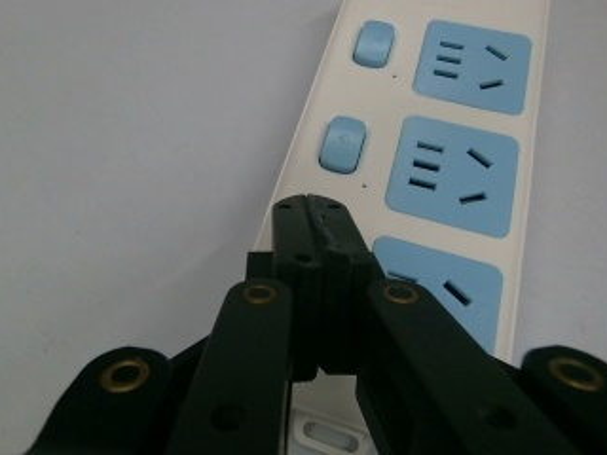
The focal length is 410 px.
The distance from the camera to the strip at (444, 143) is 125 millimetres.
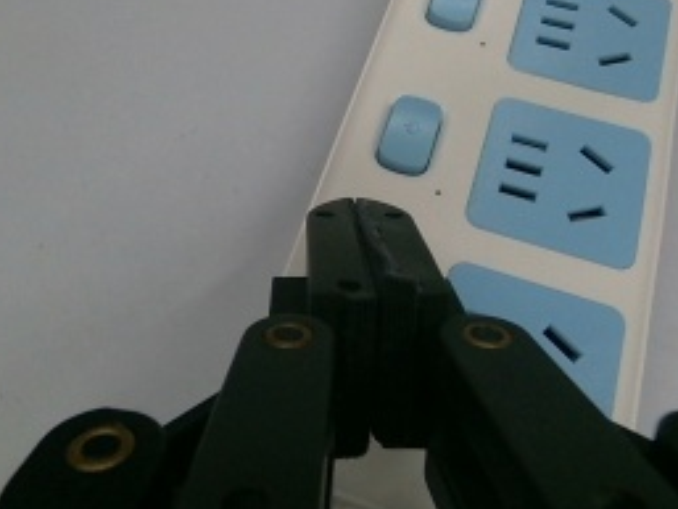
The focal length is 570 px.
The distance from the camera to the spot at (515, 299) is 112 millimetres.
